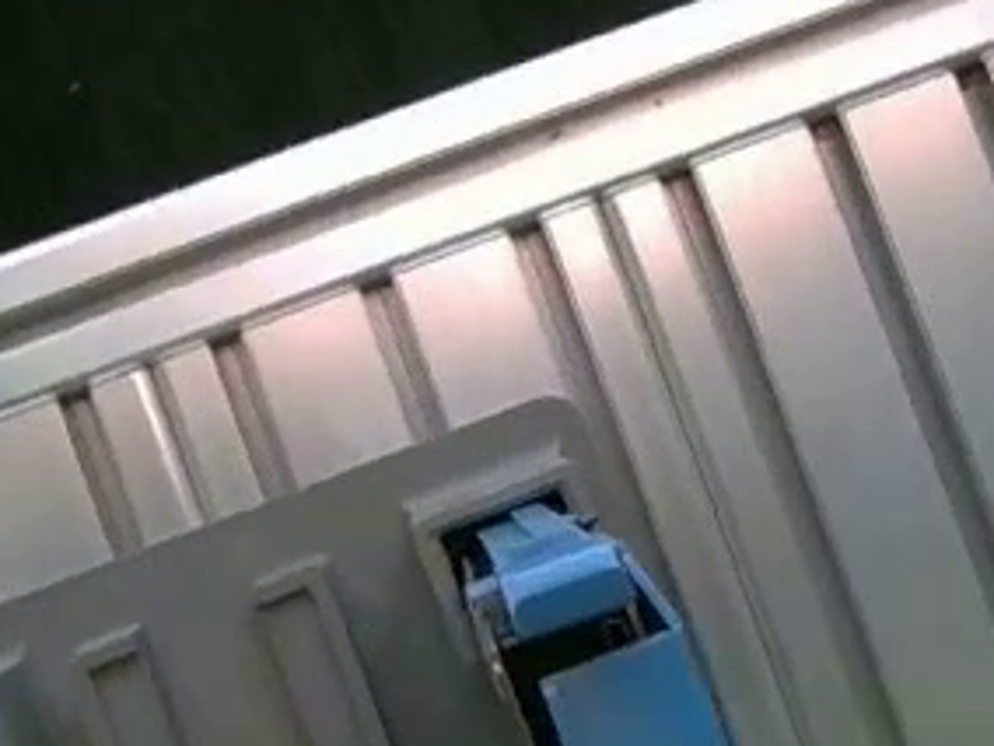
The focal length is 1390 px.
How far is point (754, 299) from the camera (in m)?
0.34
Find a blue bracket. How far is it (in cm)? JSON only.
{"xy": [635, 712], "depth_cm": 18.4}
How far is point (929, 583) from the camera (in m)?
0.34
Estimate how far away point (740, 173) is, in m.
0.35
